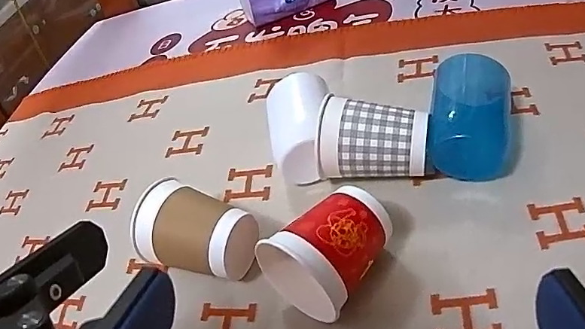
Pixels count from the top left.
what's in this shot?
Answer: Several paper and plastic cups, most lying on their sides, on a cream cloth with an orange H pattern, with dark gripper parts at the bottom edge.
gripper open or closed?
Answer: Open
Tell me if the blue plastic cup at (470, 117) is wider than 4 centimetres. Return a boolean.
Answer: true
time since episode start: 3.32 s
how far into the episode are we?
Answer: We're 3.32 s into the episode.
How far into the scene is the grey checked cup at (376, 139), counting from the camera? Spell it out.
Answer: thirty-six centimetres
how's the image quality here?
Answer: Well lit, slightly soft
How wide does the hand have to open to take the red cup at (327, 251)? Spell it out.
Answer: six centimetres
